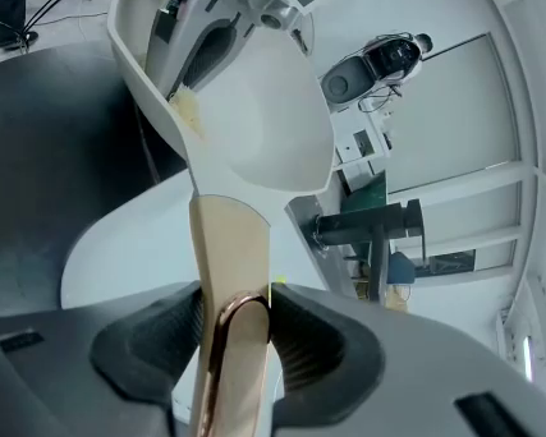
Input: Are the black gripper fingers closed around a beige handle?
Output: Yes, the black fingers are gripping a beige handle.
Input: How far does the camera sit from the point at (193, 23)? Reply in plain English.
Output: The range from the camera to the point at (193, 23) is 3.2 inches.
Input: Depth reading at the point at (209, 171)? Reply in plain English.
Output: The depth of the point at (209, 171) is 4.3 inches.
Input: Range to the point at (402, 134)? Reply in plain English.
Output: Relative to the camera, the point at (402, 134) sits at a depth of 89.6 inches.
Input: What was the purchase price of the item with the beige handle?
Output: The purchase price cannot be determined from the photo.
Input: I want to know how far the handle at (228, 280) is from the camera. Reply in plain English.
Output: The estimated depth of the handle at (228, 280) from the camera is 4.0 inches.
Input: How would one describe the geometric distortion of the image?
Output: Strong wide-angle, fisheye-like distortion.
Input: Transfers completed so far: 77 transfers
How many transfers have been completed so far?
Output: 77 transfers.
